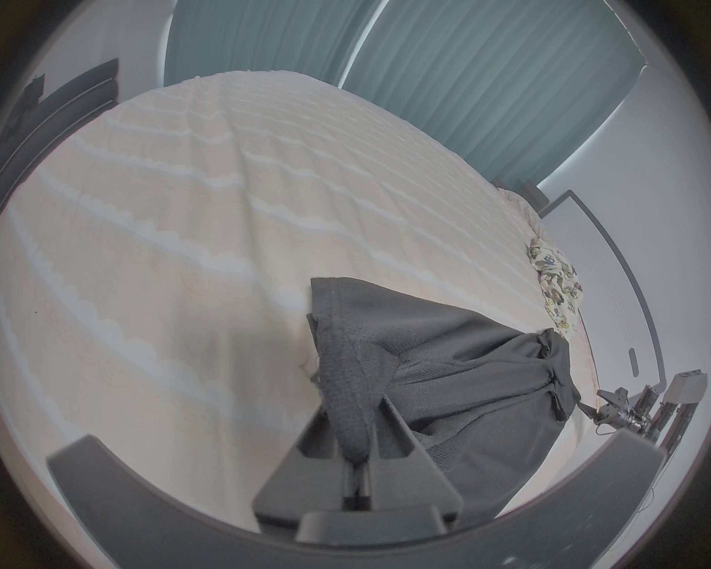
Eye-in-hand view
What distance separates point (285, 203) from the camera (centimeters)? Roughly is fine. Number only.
17

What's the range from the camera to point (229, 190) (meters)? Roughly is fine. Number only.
0.14

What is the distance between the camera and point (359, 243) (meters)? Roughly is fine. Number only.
0.18

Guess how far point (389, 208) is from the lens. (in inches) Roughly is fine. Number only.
9

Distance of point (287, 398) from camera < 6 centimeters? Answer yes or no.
No.

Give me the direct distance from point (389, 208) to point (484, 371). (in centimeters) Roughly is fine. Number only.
22

